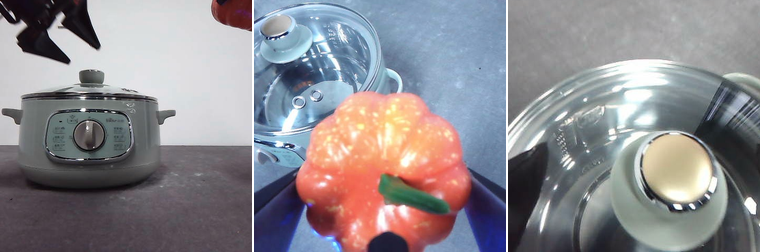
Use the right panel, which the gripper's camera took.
In the pointing direction, the distance still to close between the jaws and the knob at x=677, y=170 is 3.0 cm.
The off-center distance of the knob at x=677, y=170 from the gripper centerline is 1.3 cm right.
Relative to where the jaws point in the wrist view, the knob at x=677, y=170 is 3.1 cm down.
